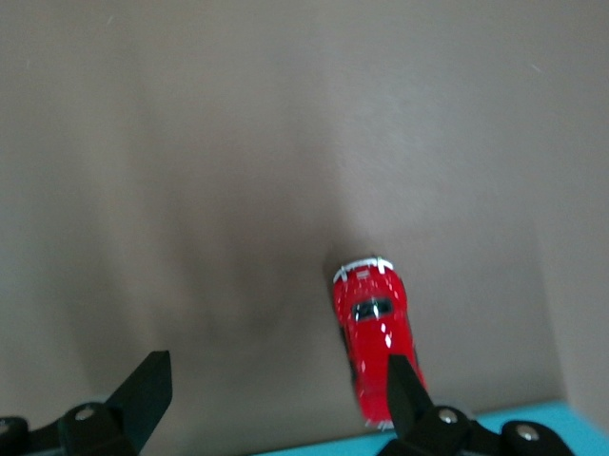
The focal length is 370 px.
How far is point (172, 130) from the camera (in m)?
0.244
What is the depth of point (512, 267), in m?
0.243
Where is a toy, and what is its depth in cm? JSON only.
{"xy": [371, 301], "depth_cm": 21.8}
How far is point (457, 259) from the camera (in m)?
0.245
